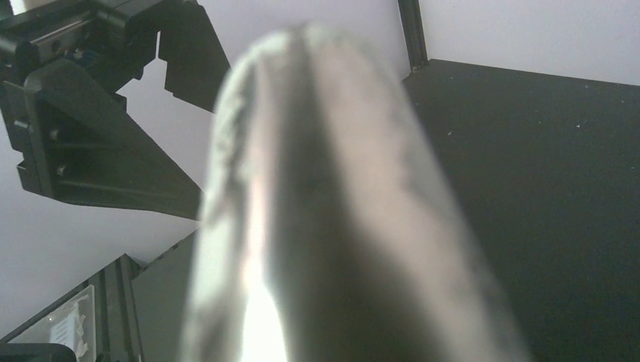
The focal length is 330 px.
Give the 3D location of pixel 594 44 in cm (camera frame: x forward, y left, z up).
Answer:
(46.8, -40.2, 20.0)

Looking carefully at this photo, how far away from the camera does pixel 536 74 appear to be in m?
0.537

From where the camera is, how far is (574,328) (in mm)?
267

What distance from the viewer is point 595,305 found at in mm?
274

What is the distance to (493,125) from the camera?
48.2cm

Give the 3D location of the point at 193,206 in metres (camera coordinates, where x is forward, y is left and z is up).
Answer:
(0.176, 0.066, -0.013)

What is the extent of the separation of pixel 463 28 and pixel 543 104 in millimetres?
236

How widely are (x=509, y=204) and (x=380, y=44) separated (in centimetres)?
45.1

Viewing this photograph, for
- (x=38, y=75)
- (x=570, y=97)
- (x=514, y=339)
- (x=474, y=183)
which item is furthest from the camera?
(x=570, y=97)

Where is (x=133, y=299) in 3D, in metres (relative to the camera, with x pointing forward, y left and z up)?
(0.484, 0.272, -0.176)

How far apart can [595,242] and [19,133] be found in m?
0.436

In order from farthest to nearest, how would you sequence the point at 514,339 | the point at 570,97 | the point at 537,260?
1. the point at 570,97
2. the point at 537,260
3. the point at 514,339

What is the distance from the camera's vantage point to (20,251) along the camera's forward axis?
19.40 inches

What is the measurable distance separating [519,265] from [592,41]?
379mm

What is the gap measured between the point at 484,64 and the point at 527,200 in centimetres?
37.4

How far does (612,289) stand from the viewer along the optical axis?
0.277 metres

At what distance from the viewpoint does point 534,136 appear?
437 millimetres

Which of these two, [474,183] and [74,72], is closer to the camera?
[74,72]

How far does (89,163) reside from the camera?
15.4 cm

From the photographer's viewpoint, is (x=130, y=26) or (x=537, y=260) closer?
(x=130, y=26)

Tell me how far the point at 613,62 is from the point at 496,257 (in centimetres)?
36.9

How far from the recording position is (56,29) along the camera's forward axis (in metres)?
0.144

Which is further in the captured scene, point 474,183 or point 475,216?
point 474,183
